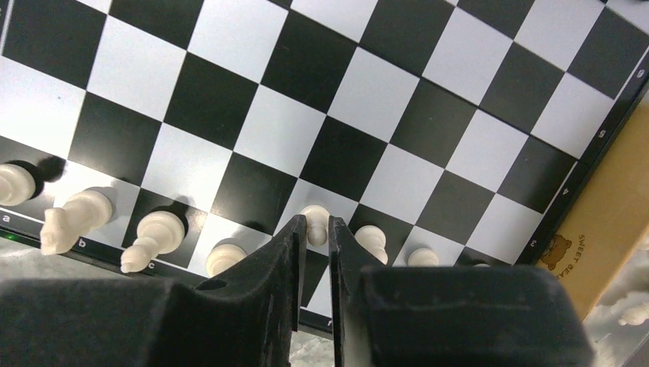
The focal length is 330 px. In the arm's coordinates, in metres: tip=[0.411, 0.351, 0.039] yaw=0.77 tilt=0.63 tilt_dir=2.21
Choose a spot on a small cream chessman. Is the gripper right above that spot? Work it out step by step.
Small cream chessman: at (314, 217)
Going straight down, the gripper lands at: (316, 216)
Error right in the picture: about -0.001 m
Error up in the picture: about -0.001 m
Picture right, in the arm's axes = (cos(yaw), sin(yaw)) = (cos(0.77), sin(0.77)) = (0.718, 0.696)
Picture up, in the arm's axes = (-sin(yaw), cos(yaw)) = (-0.696, 0.718)
Move = error right * picture right + error up * picture up = -0.001 * (0.718, 0.696) + (-0.001) * (-0.696, 0.718) = (0.000, -0.001) m
New position = tip + move = (0.411, 0.351) + (0.000, -0.001) = (0.411, 0.350) m
Distance to move = sqrt(0.000^2 + (-0.001)^2) = 0.001 m
Lined up (within 0.02 m)? 0.001 < 0.02, so yes
